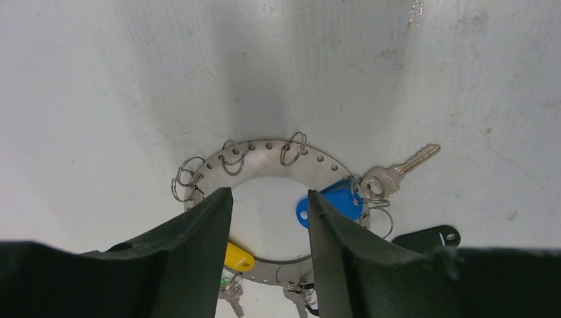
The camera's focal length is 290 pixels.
How far from the yellow tag @ (239, 257) is the silver key @ (397, 171)? (in cm) 14.1 centimetres
is the camera less than 10 centimetres away from the black tag @ (426, 237) nope
Could you figure out which of point (133, 249) and the silver key @ (397, 171) is farther away? the silver key @ (397, 171)
Estimate the distance between the camera and the yellow tag @ (239, 257). (in cm) 23.6 centimetres
